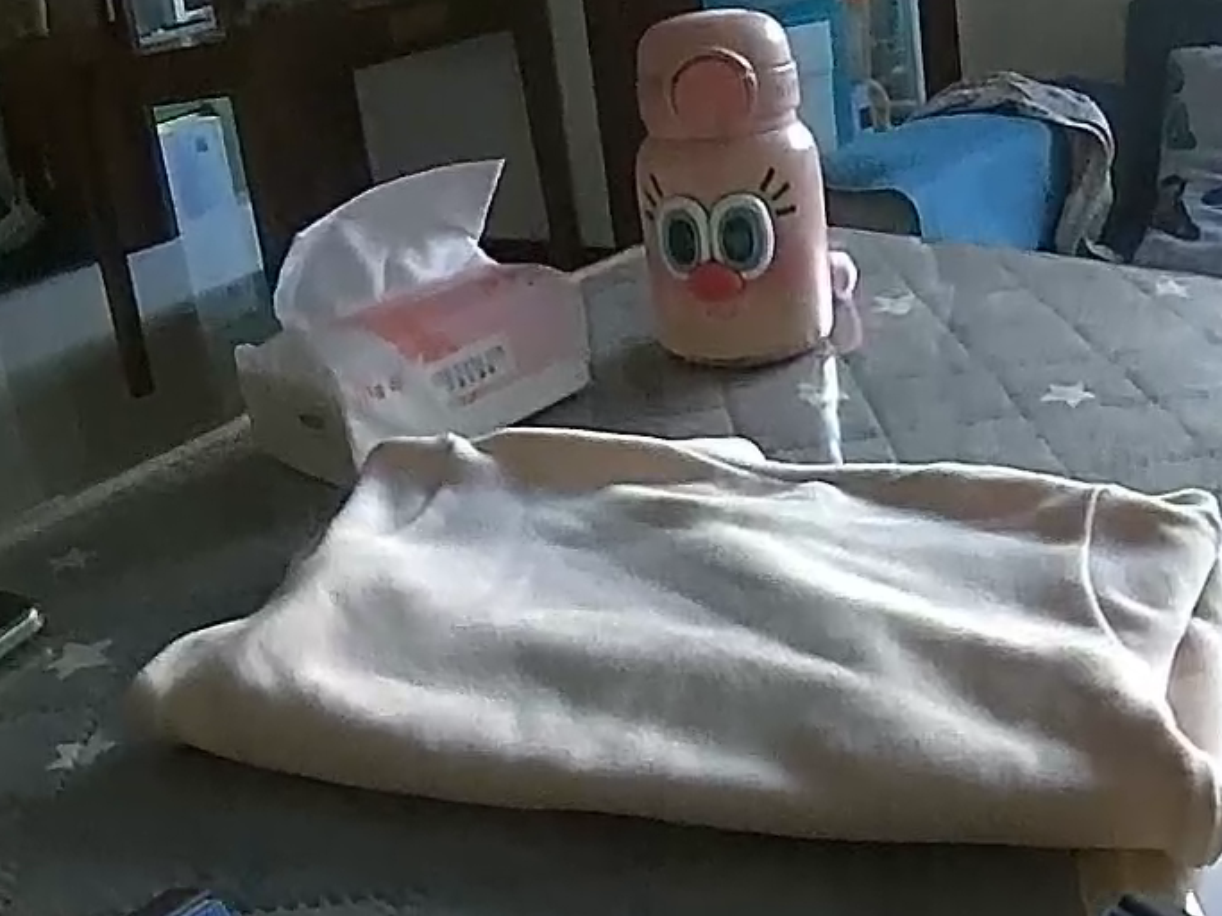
> Would turning the camera to the left make the tissue pack drift toward the edge of the frame? Answer in JSON.
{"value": "no"}
> If you edit the photo so the tissue pack and the pink bottle at x=748, y=274 trade places, would the pink bottle at x=748, y=274 then be on the right or left of the tissue pack? Answer in JSON.
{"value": "left"}
